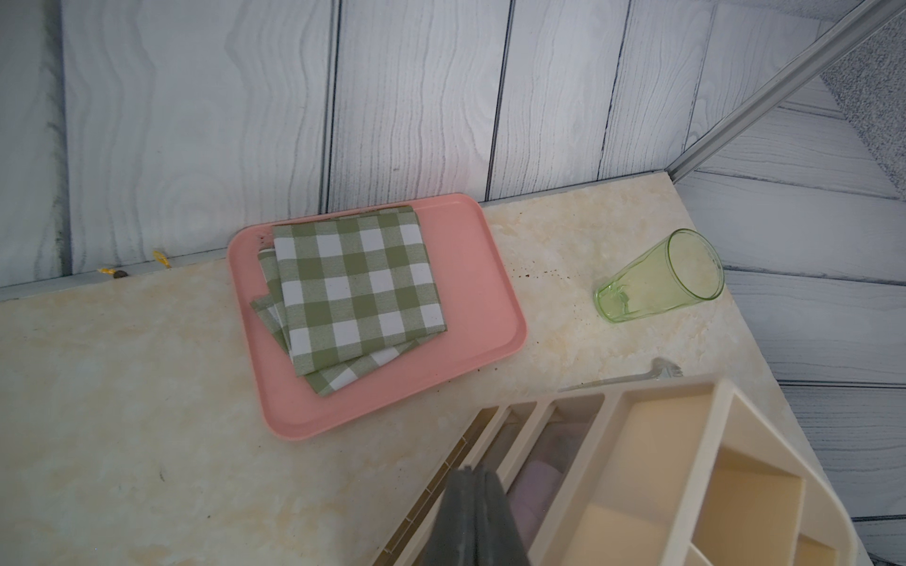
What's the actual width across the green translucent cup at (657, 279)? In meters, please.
Around 0.071 m
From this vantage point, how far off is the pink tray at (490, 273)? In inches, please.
Around 16.9 in
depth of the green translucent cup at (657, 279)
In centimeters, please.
Around 36.4 cm
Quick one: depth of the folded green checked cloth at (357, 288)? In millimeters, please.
Around 348 mm
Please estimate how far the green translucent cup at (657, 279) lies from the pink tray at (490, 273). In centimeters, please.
Around 19.5 cm
